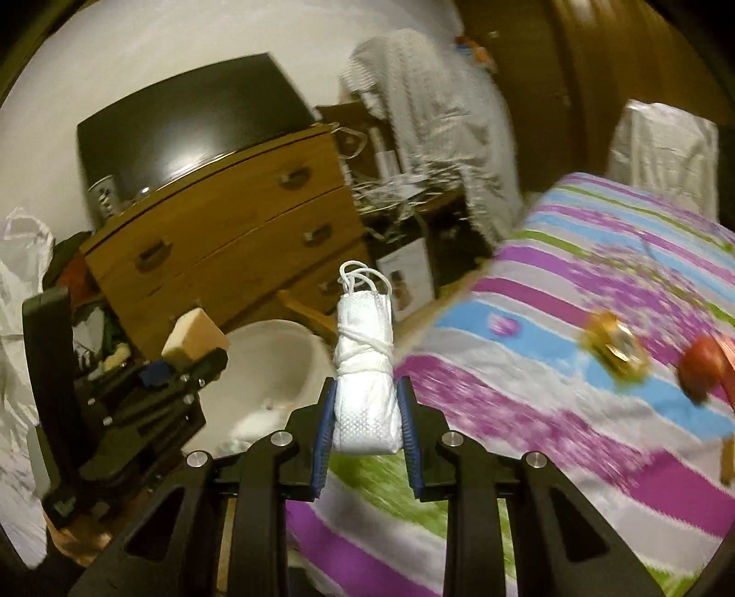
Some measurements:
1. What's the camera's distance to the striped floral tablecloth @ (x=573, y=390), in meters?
~0.237 meters
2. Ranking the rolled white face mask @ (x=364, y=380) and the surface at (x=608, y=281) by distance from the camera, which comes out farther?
the surface at (x=608, y=281)
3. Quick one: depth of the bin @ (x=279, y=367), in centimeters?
~47.9 centimeters
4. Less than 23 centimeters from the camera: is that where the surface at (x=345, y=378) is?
yes
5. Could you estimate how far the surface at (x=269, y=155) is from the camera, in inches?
~25.8 inches
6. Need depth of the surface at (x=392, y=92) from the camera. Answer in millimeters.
~1076 millimeters
